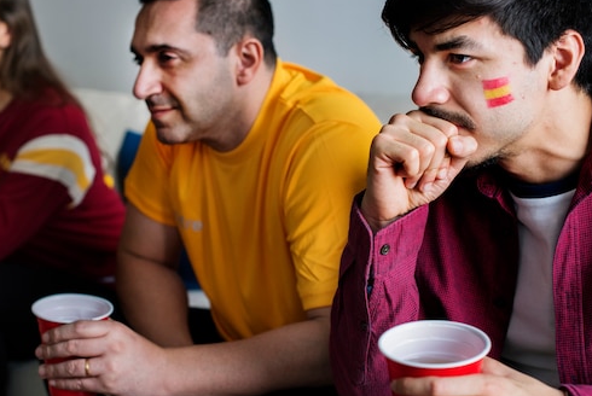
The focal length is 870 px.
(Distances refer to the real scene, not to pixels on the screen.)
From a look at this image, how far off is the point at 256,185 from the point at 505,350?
0.55 m

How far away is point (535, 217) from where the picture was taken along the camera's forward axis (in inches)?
50.2

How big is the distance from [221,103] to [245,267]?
329 millimetres

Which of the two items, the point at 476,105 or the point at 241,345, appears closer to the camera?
the point at 476,105

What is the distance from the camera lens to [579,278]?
1190 mm

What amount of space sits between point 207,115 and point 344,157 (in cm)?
35

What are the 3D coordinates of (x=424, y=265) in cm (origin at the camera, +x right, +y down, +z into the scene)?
(20, 10, 134)

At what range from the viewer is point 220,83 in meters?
1.72

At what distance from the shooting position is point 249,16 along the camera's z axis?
1.80 metres

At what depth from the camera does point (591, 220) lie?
118 cm

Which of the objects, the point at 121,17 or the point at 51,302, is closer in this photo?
the point at 51,302

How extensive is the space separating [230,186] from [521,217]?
2.00 ft

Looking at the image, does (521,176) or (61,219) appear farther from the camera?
(61,219)

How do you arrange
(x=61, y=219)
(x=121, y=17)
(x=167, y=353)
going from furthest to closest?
(x=121, y=17)
(x=61, y=219)
(x=167, y=353)

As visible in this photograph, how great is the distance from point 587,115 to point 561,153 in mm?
71

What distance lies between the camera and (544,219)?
1269mm

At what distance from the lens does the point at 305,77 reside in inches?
70.0

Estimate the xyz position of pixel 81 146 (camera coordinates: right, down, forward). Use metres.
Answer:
(-0.52, -0.13, 2.11)

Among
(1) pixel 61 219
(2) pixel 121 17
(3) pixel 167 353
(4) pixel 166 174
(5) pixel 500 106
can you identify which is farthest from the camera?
(2) pixel 121 17

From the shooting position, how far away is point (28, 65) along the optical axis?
228 cm

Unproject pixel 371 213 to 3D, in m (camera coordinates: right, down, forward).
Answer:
(0.11, 0.02, 1.23)

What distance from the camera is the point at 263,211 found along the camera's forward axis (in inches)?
63.2

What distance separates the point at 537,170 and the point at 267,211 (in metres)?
0.51
